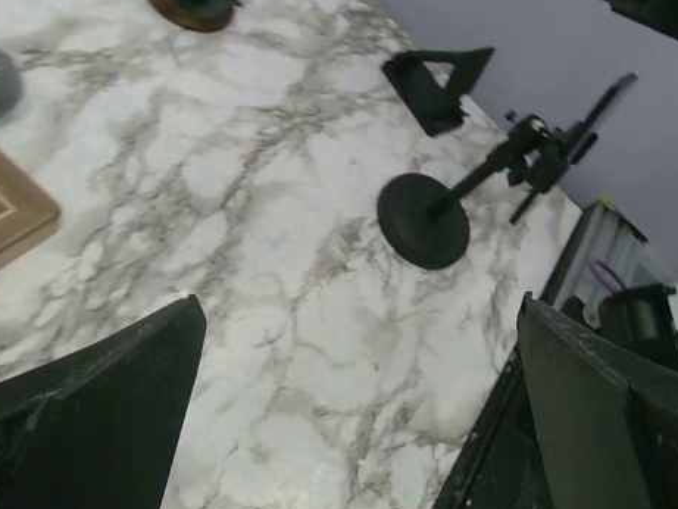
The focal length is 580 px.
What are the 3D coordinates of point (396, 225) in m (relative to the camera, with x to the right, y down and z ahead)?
(0.059, -0.029, 0.582)

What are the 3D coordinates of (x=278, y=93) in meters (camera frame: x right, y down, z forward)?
(-0.062, -0.169, 0.606)

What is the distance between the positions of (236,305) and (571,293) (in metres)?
0.413

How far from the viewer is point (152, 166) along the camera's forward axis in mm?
499

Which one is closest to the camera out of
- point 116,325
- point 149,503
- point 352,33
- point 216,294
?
point 149,503

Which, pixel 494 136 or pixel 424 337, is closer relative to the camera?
pixel 424 337

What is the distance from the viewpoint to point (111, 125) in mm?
498

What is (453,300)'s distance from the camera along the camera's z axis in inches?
23.12

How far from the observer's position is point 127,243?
1.505 feet

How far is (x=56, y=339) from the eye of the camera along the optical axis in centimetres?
40.6

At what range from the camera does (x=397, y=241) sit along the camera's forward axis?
58.0 centimetres

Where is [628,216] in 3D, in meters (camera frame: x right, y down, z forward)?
(0.412, -0.053, 0.787)

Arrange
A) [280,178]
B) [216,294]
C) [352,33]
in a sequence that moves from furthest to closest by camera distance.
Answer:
[352,33], [280,178], [216,294]

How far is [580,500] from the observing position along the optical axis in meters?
0.104

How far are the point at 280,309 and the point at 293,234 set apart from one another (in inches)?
3.03

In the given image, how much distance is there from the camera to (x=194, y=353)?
0.149 metres

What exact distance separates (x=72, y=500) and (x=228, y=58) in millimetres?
563

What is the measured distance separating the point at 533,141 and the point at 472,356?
8.63 inches

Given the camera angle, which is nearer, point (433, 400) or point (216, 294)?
point (216, 294)

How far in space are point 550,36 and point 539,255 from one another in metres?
0.277

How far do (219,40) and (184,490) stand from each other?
1.418 feet

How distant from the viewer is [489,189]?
69.6cm
